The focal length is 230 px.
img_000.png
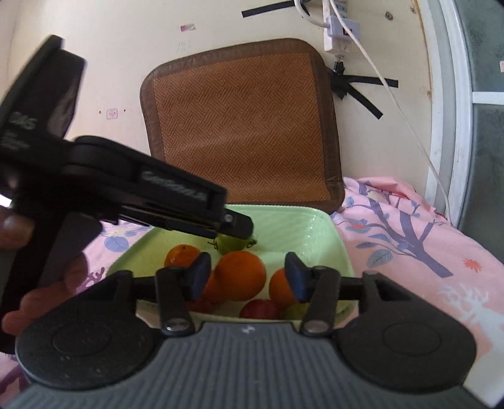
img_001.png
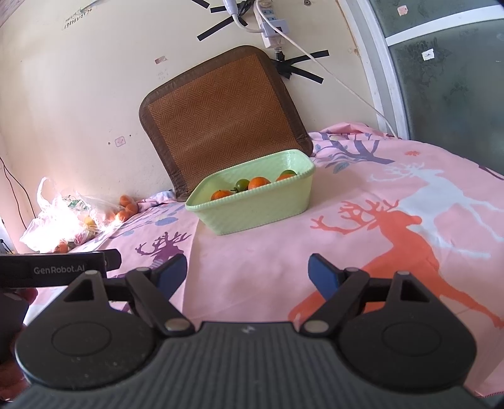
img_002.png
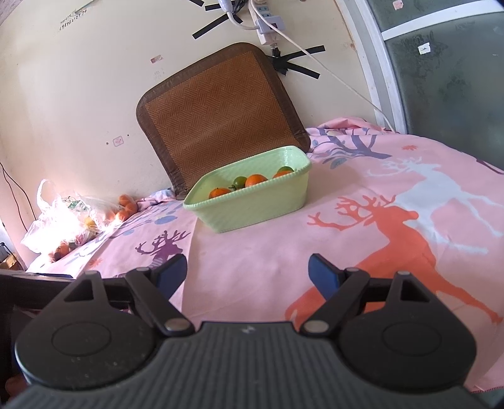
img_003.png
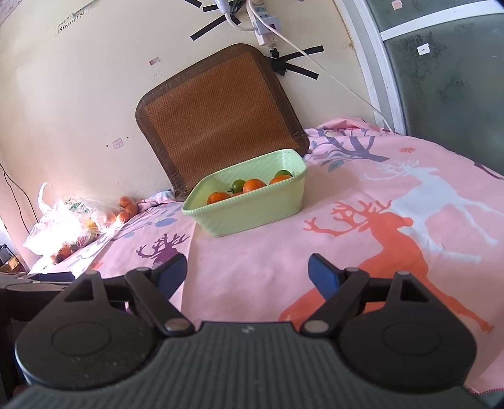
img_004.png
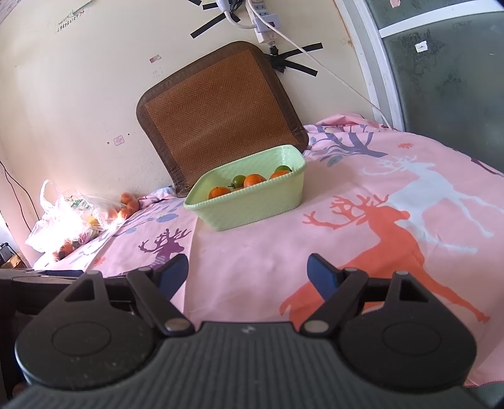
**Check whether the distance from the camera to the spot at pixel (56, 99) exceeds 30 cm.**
Yes.

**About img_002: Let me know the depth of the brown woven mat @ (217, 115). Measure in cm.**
56.2 cm.

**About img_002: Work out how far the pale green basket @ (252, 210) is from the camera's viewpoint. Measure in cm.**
27.5 cm.

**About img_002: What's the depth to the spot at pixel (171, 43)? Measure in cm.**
50.0 cm.

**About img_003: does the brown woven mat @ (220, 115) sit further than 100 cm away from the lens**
No.

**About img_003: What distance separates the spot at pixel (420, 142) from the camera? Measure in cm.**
33.6 cm.

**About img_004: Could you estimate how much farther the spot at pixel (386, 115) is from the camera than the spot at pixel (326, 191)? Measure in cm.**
24.6 cm.

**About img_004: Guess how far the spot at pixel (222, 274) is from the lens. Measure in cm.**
23.2 cm.

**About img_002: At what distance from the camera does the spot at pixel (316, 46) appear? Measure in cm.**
51.8 cm.

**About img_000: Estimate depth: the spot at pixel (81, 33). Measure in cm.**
37.6 cm.

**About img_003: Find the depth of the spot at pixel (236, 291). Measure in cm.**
20.5 cm.

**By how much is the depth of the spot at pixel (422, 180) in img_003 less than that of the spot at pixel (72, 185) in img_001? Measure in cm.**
38.2 cm.

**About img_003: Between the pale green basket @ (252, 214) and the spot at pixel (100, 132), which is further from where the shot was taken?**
The spot at pixel (100, 132).

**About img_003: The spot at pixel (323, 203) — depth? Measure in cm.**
28.3 cm.

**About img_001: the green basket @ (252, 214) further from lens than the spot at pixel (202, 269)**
Yes.

